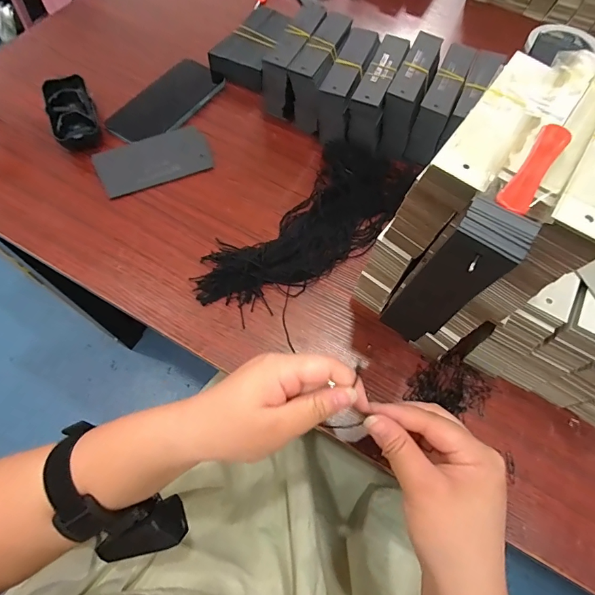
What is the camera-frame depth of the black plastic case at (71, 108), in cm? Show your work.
Opposite edges: (63, 77), (81, 150)
Physical size parallel to the image plane: about 9.3 cm
Size in pixels = sqrt((81 - 63)^2 + (150 - 77)^2) = 75 px
Focal length: about 380 px
Distance = focal length * physical size / size in pixels = 380 * 9.3 / 75 = 47.1 cm
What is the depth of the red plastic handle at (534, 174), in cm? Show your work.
Opposite edges: (563, 126), (507, 210)
Physical size parallel to the image plane: about 5.2 cm
Size in pixels = sqrt((563 - 507)^2 + (210 - 126)^2) = 101 px
Distance = focal length * physical size / size in pixels = 380 * 5.2 / 101 = 19.6 cm
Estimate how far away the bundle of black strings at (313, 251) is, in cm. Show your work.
Opposite edges: (376, 153), (242, 325)
Physical size parallel to the image plane: about 23.6 cm
Size in pixels = sqrt((376 - 242)^2 + (325 - 153)^2) = 218 px
Distance = focal length * physical size / size in pixels = 380 * 23.6 / 218 = 41.1 cm
